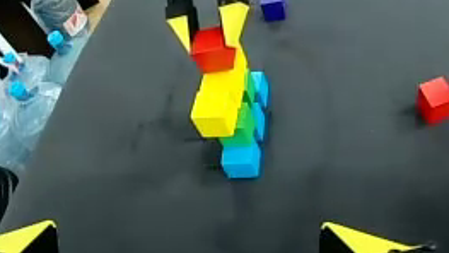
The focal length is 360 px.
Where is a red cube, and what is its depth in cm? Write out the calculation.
Position in the image: (212, 55)
Opposite edges: (198, 31), (225, 71)
Size in pixels = sqrt((225 - 198)^2 + (71 - 31)^2) = 48 px
Real size: about 4.4 cm
Depth = focal length * real size / size in pixels = 360 * 4.4 / 48 = 33.0 cm
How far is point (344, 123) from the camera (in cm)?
34.1
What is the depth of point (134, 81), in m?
0.52
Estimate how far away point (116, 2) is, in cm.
70.7
